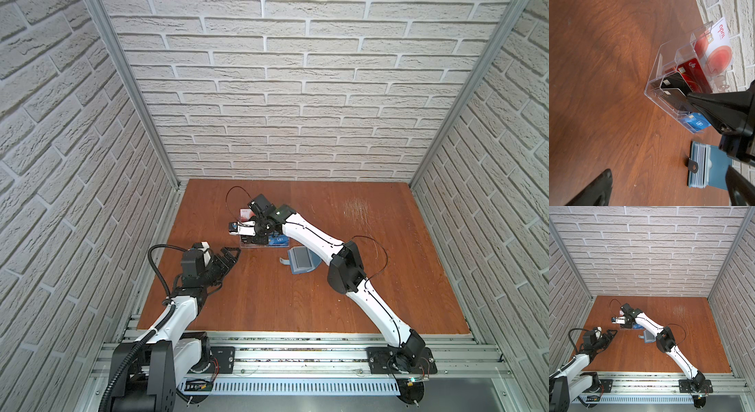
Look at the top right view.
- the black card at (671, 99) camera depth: 201 mm
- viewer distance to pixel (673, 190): 229 mm
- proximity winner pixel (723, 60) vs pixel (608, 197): pixel (608, 197)
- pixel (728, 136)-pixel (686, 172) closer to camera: pixel (728, 136)
